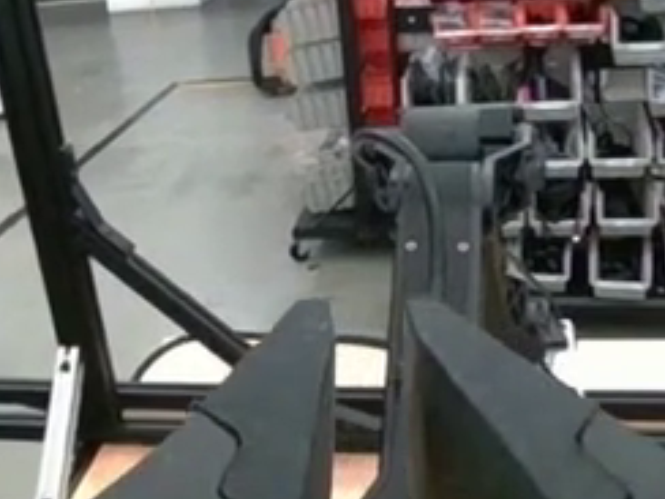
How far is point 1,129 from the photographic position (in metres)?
4.86

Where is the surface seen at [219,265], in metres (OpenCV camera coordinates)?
(-0.390, 0.051, 3.002)

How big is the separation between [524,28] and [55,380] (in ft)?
5.67

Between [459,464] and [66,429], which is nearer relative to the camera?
[459,464]

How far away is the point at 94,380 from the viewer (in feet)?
2.62

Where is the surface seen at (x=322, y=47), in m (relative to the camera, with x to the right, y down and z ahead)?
(-0.032, -0.633, 2.717)

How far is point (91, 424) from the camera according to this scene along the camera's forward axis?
2.648 feet

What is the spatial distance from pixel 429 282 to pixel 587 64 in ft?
6.56

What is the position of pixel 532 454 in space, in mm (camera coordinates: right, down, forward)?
(15, 15, 69)

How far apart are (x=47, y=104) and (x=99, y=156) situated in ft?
11.85

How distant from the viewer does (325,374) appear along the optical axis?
83 mm

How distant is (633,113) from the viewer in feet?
7.53

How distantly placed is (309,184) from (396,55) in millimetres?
820

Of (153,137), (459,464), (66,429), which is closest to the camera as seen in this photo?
(459,464)

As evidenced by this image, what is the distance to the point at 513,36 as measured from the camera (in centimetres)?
220.5

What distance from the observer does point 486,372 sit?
84mm

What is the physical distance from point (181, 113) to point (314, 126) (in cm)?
199.3

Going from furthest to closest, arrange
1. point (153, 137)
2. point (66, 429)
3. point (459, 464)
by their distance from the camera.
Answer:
point (153, 137) → point (66, 429) → point (459, 464)

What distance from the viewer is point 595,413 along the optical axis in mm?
75

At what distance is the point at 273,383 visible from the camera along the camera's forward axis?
3.17 inches

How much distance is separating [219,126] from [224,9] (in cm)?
164.8
